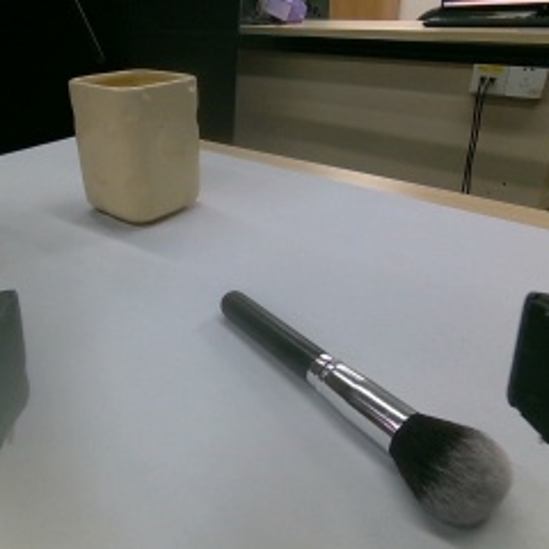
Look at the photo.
Looking through the camera, the cup at pixel x=136, y=142 is about 37.1cm away.
As the crow flies, the brush at pixel x=330, y=383 to the cup at pixel x=136, y=142 is 23.8cm.
To fit around the cup at pixel x=136, y=142, the fingers should spread 10.1cm.
From the viewpoint of this photo, the brush at pixel x=330, y=383 is 22.0cm away.
